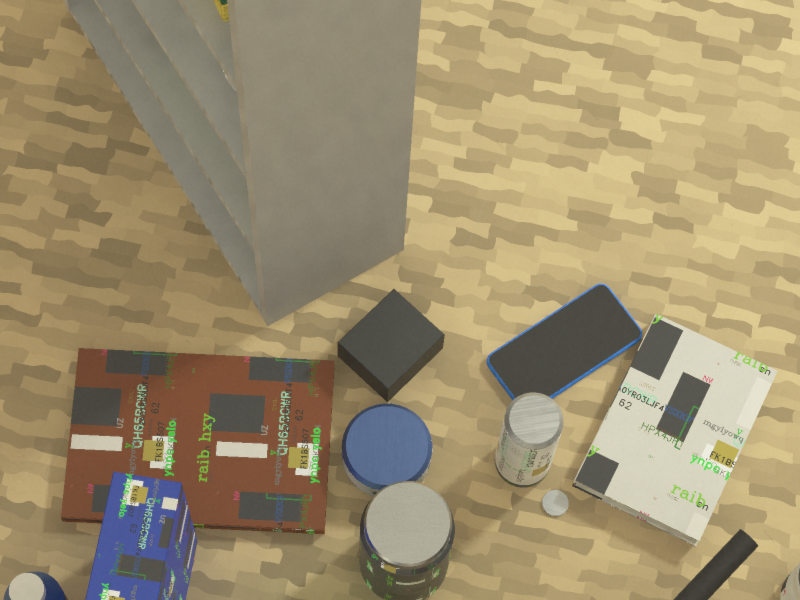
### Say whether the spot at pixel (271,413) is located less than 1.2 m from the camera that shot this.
nope

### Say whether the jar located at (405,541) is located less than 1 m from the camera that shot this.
nope

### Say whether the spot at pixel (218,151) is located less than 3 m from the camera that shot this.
yep

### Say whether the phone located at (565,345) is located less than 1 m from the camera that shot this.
nope

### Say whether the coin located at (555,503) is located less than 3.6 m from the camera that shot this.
yep

